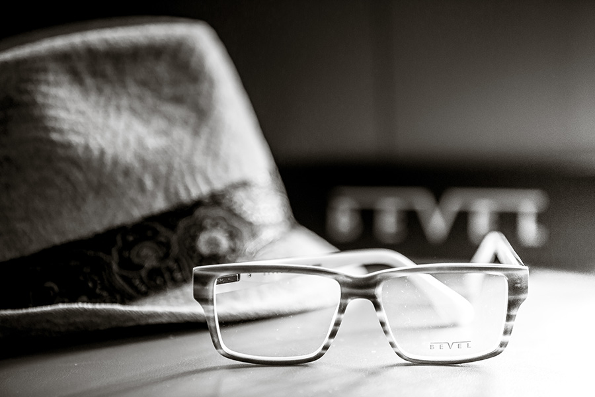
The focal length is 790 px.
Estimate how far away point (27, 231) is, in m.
0.38
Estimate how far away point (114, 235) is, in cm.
39.5
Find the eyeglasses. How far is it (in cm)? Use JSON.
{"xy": [395, 292], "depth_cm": 35.2}
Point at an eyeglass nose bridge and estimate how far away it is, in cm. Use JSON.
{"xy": [359, 289], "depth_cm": 33.8}
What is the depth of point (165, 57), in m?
0.45
